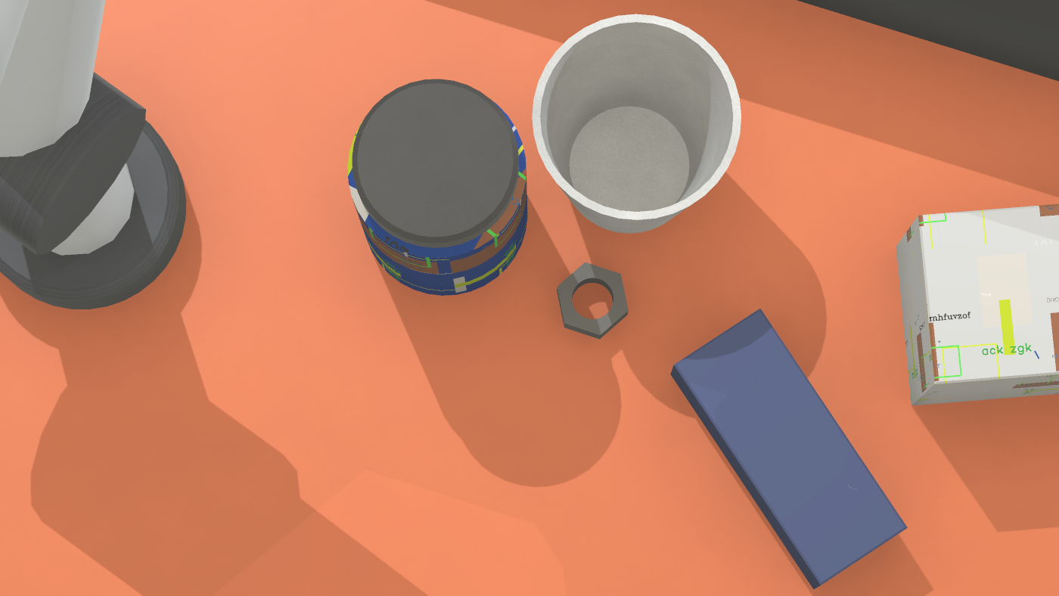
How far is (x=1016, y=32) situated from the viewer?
4.155 feet

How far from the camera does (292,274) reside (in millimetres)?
1312

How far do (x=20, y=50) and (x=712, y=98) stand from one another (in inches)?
12.07

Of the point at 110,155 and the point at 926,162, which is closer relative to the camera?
the point at 110,155

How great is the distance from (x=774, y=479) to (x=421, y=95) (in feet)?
0.684

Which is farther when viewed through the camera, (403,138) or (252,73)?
(252,73)

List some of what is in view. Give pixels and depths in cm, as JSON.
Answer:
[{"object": "cup", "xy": [635, 120], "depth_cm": 131.5}, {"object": "nut", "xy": [602, 279], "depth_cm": 129.7}]

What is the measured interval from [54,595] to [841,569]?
1.009 feet

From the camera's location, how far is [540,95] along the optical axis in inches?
47.73

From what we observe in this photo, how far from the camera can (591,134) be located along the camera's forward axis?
1315mm

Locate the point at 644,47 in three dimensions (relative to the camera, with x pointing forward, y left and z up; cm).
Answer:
(124.3, -4.3, 9.4)

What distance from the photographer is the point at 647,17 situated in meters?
1.216

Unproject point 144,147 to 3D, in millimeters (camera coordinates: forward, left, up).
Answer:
(1283, 150, 59)

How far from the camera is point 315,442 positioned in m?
1.303

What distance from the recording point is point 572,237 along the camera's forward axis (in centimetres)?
131.3

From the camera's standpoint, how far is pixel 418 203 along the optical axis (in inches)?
46.67

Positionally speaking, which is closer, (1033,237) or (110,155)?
(110,155)

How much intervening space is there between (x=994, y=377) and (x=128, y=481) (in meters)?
0.342
